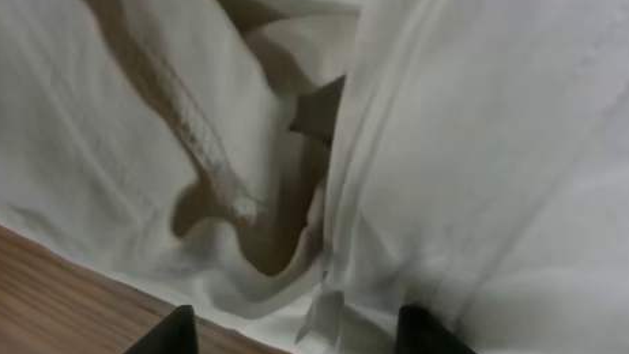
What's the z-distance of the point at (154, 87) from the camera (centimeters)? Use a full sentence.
Along the camera's viewing axis, the point at (154, 87) is 7.8 cm out.

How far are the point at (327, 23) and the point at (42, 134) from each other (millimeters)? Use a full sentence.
The vector from the point at (327, 23) to the point at (42, 134) has a length of 63 mm.

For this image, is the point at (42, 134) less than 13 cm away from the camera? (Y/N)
Y

